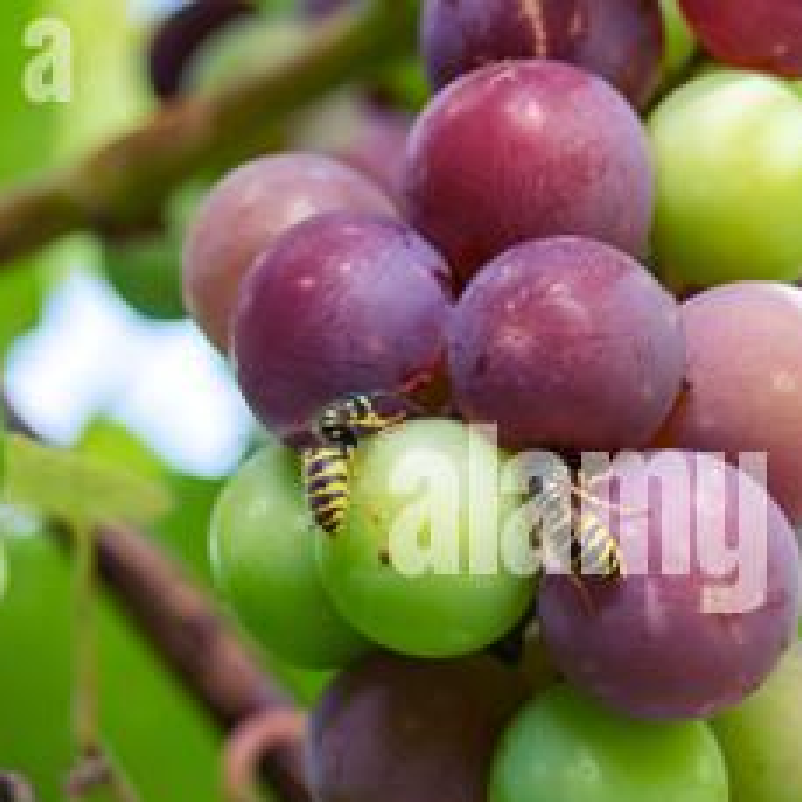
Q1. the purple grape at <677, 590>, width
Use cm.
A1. 2.2cm.

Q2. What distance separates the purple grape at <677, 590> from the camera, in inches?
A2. 13.2in.

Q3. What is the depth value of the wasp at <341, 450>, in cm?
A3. 33.9cm.

